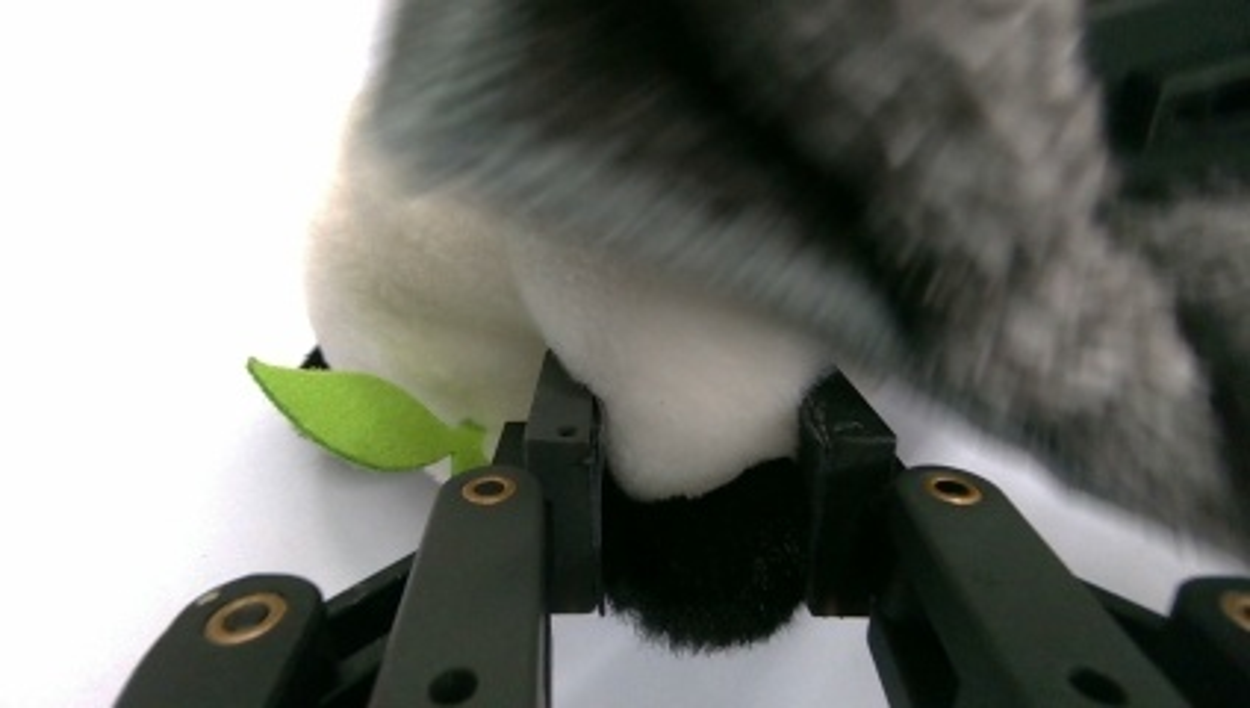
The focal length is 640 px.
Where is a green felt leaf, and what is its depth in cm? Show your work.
Pixel: (349, 408)
Edge pixels: (345, 454), (382, 381)
Size in pixels = √((382 − 345)² + (454 − 381)²) = 82 px
Real size ≈ 1.6 cm
Distance from the camera = focal length × real size / size in pixels = 640 × 1.6 / 82 = 12.5 cm
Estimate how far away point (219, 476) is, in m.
0.153
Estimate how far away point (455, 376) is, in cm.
12.1
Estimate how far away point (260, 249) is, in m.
0.188
